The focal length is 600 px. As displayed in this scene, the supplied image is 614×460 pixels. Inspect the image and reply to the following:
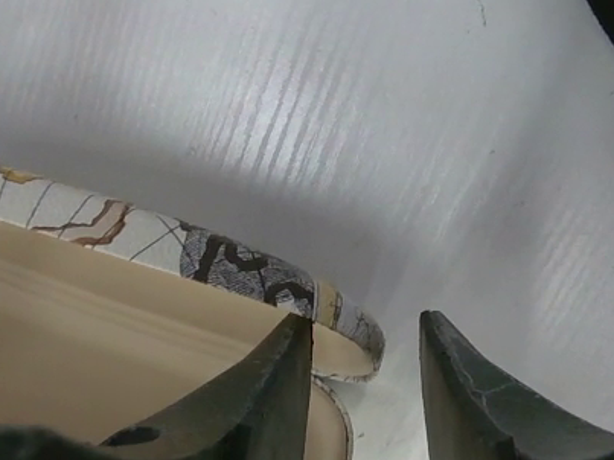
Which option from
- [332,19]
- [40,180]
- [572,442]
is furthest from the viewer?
[332,19]

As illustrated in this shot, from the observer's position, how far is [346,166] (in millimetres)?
168

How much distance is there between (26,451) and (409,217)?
0.138 metres

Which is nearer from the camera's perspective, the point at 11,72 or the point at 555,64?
the point at 555,64

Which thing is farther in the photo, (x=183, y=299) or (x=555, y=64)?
(x=183, y=299)

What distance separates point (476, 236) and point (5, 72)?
149mm

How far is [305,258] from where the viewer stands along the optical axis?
175 millimetres

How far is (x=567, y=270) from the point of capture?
15.5 centimetres

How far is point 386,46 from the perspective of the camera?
159mm

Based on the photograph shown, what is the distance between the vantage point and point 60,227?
0.134 m

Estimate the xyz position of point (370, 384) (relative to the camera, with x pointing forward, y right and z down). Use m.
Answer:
(0.177, 0.020, 0.047)

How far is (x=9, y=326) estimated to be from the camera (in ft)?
0.662

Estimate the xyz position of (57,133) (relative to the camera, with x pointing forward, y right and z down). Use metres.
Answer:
(0.190, -0.075, -0.029)

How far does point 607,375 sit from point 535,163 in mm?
63

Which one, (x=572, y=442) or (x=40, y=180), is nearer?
(x=572, y=442)

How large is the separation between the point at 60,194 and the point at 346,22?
3.30 inches

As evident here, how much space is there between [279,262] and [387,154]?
53 millimetres

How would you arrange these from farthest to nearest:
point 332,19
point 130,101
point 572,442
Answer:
1. point 130,101
2. point 332,19
3. point 572,442

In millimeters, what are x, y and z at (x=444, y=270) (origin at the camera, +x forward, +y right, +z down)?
(165, 39, 11)

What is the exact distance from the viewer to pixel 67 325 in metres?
0.201

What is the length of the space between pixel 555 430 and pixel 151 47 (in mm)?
151

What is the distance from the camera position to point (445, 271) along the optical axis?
6.48 inches

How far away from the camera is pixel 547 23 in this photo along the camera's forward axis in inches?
5.78
